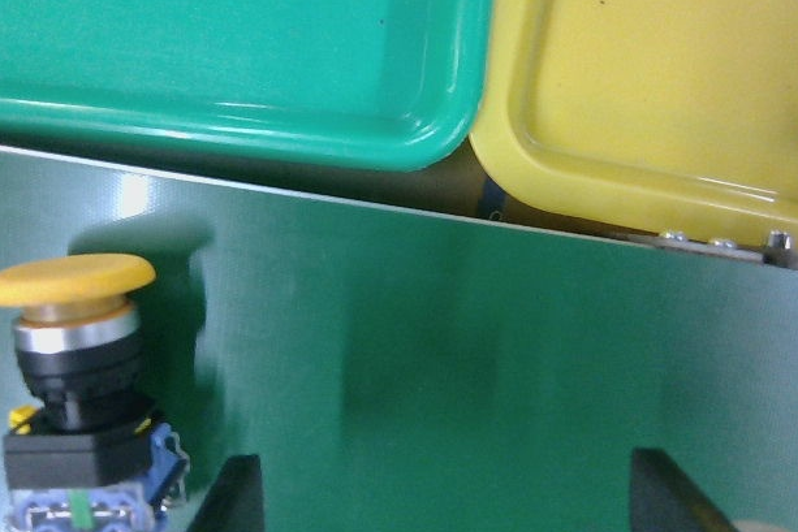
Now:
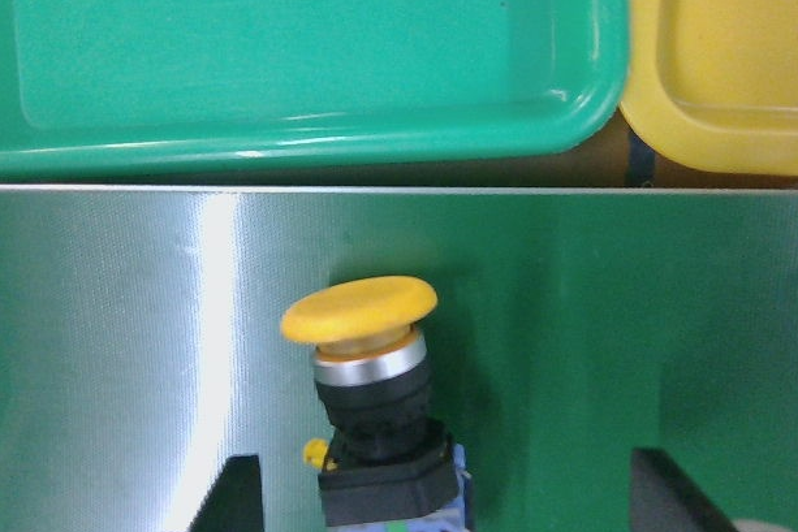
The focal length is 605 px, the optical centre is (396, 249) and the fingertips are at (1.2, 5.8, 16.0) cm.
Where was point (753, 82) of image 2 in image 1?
[600, 135]
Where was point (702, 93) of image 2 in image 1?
[553, 137]
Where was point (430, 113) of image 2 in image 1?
[297, 115]
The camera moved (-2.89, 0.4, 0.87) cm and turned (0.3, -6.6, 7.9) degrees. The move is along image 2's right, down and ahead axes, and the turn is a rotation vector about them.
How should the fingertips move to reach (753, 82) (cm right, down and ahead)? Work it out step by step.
In image 1: (600, 135)
Lens distortion: small
With the camera's turn undone = (600, 135) rotated by (-0.3, 6.6, -7.9) degrees = (662, 100)
Parallax in x = 662 - 753 = -91 px
Pixels from centre = 662 - 396 = 266 px
Depth = (focal length × move right - pixels from centre × move ahead) / parallax = (605 × (-2.89) - 266 × 0.87) / (-91) = (-1748.45 - 231.42) / (-91) = -1979.87 / (-91) = 21.8 cm
Right of the camera = (x - centre x) × depth / focal length = (753 - 396) × 21.8 / 605 = 12.9 cm
Down from the camera = (y - centre y) × depth / focal length = (82 - 249) × 21.8 / 605 = -6.0 cm
From the fingertips = (right, down, depth) - fingertips = (12.9, -6.0, 21.8) - (1.2, 5.8, 16.0) = (11.7, -11.8, 5.8) cm
Between the fingers? no
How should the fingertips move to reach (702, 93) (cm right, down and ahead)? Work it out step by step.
In image 1: (553, 137)
Lens distortion: small
With the camera's turn undone = (553, 137) rotated by (-0.3, 6.6, -7.9) degrees = (612, 110)
Parallax in x = 612 - 702 = -90 px
Pixels from centre = 612 - 396 = 216 px
Depth = (focal length × move right - pixels from centre × move ahead) / parallax = (605 × (-2.89) - 216 × 0.87) / (-90) = (-1748.45 - 187.92) / (-90) = -1936.37 / (-90) = 21.5 cm
Right of the camera = (x - centre x) × depth / focal length = (702 - 396) × 21.5 / 605 = 10.9 cm
Down from the camera = (y - centre y) × depth / focal length = (93 - 249) × 21.5 / 605 = -5.5 cm
From the fingertips = (right, down, depth) - fingertips = (10.9, -5.5, 21.5) - (1.2, 5.8, 16.0) = (9.7, -11.3, 5.5) cm
Between the fingers? no
